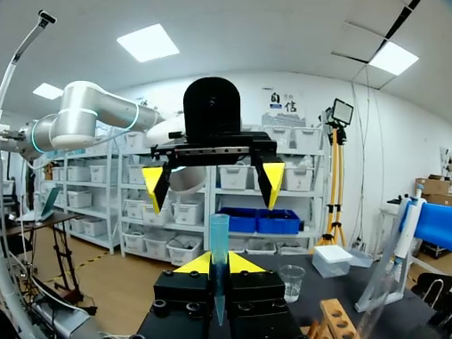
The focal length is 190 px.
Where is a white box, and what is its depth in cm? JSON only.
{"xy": [233, 173], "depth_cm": 178.7}
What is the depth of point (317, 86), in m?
2.151
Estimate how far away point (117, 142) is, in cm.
220.8
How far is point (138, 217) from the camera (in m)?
2.074
